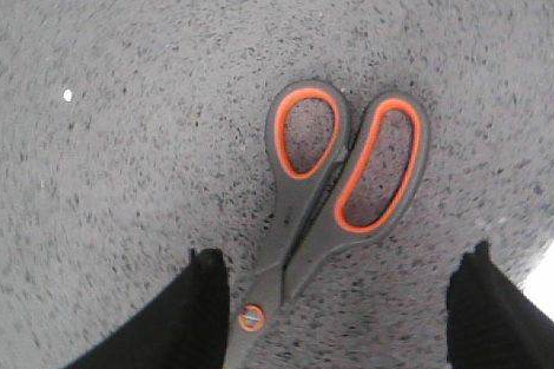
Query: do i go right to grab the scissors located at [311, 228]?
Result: No.
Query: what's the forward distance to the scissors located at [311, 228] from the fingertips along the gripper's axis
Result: Something like 12.9 cm.
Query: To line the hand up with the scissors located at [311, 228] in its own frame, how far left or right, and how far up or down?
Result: It's 1.2 cm to the left and 6.1 cm down in the gripper's frame.
